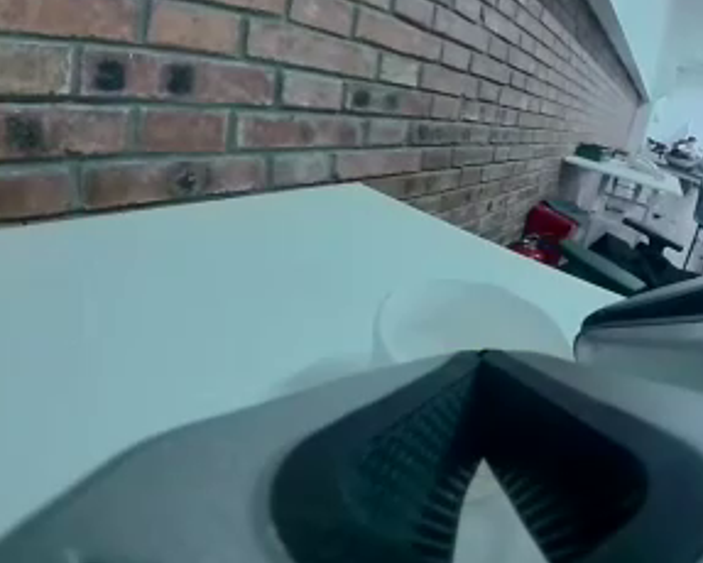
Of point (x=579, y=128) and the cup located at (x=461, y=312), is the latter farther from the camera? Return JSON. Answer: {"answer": false}
